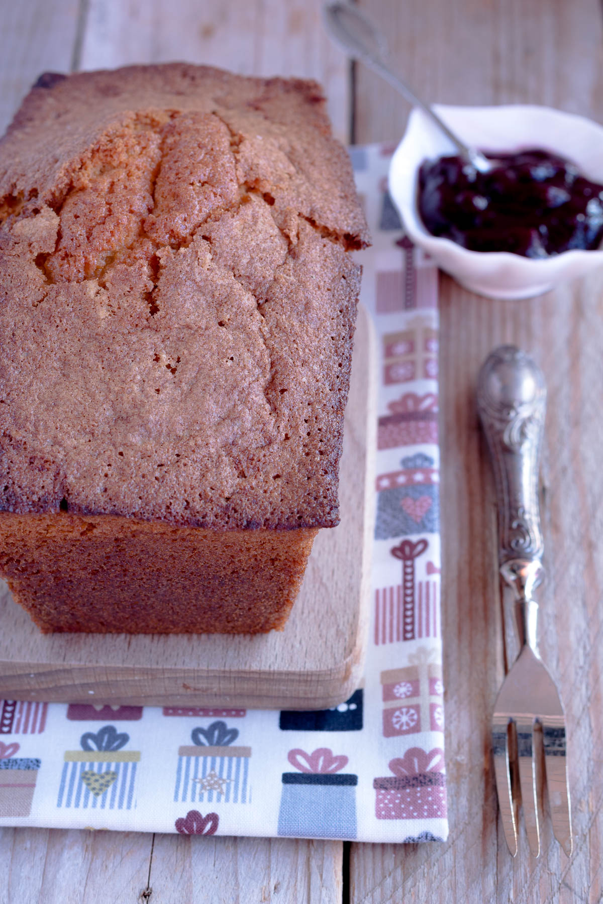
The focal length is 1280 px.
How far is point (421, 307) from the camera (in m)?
0.464
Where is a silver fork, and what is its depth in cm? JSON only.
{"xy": [521, 573], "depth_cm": 40.1}
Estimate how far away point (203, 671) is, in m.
0.378
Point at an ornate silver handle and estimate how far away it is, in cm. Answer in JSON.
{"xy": [515, 459], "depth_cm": 42.0}
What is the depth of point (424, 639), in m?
0.393
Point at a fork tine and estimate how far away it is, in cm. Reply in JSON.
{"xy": [558, 780], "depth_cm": 36.9}
